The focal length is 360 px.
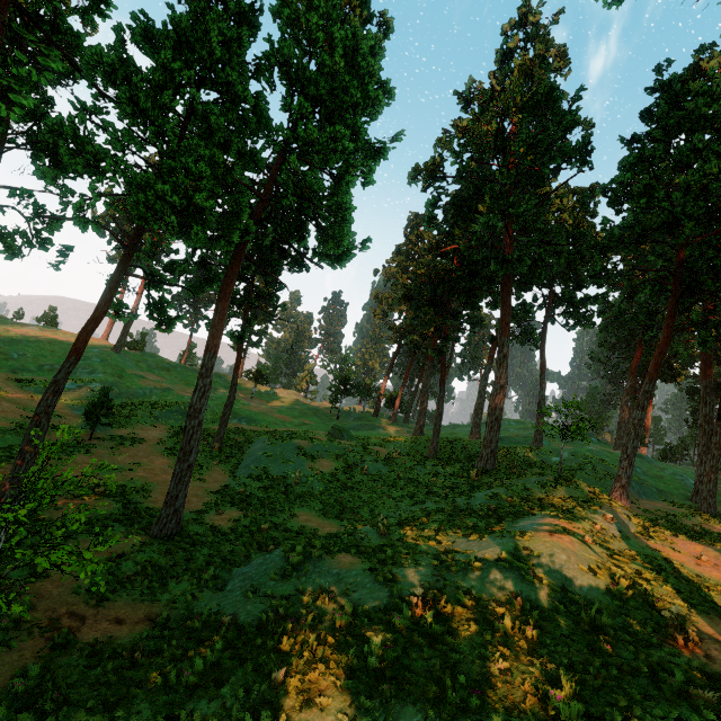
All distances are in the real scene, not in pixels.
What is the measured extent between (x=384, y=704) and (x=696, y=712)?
206 inches

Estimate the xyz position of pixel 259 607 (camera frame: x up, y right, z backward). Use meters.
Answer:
(-7.06, -2.88, -10.30)

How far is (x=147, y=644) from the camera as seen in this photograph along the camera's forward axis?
904 centimetres

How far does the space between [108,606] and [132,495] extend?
8.57 metres

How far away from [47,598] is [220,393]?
120ft

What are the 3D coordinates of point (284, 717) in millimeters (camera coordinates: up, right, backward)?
(-6236, -1330, -6305)

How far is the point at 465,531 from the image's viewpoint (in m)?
15.1

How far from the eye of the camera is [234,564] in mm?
13031

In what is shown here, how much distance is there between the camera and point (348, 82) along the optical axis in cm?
1706

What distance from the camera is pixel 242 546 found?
46.1ft

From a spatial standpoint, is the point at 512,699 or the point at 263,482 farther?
the point at 263,482

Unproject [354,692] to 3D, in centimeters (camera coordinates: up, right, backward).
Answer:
(-614, -11, -667)

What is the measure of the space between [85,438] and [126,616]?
1781 centimetres

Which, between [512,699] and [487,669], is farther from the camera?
[487,669]

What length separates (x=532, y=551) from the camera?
11.2m

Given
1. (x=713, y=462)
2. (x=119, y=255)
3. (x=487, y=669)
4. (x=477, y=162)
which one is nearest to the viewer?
(x=487, y=669)

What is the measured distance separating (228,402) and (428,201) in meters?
27.1

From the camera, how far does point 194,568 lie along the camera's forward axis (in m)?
12.4

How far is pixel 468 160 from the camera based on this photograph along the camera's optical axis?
102 ft

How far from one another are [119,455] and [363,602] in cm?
1948

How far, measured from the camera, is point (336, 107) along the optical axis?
17.4 meters

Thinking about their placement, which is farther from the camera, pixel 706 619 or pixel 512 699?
pixel 706 619

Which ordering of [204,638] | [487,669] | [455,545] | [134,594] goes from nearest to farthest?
[487,669] < [204,638] < [134,594] < [455,545]
